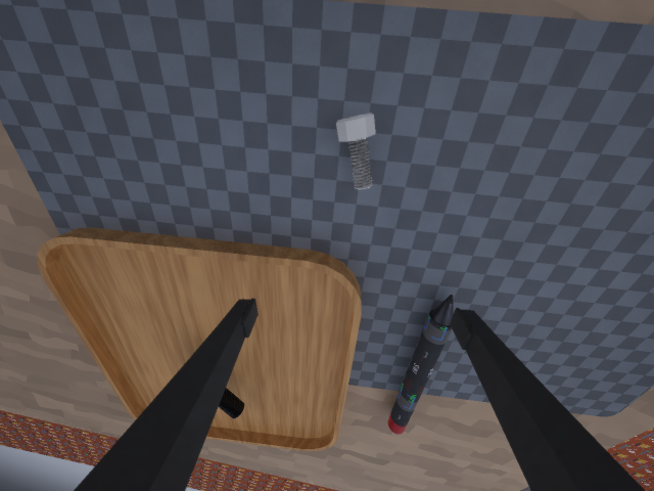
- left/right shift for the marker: Right by 4.5cm
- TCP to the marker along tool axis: 1.2cm
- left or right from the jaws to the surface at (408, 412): Right
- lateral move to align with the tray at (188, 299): Left by 9.9cm
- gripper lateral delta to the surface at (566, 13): Right by 6.5cm
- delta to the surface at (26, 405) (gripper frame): Left by 32.5cm, down by 18.4cm, forward by 3.5cm
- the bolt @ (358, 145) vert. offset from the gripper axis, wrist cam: Up by 6.9cm
